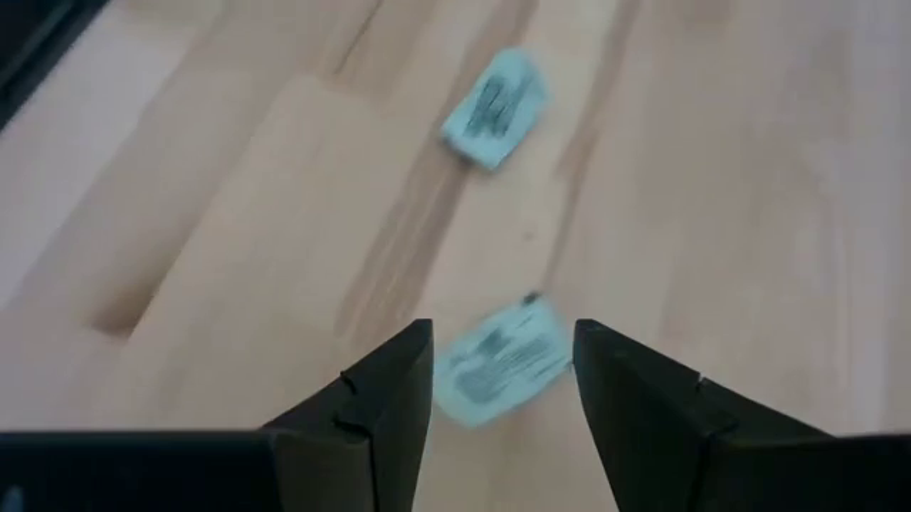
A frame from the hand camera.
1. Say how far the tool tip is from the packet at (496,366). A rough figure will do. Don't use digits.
seven centimetres
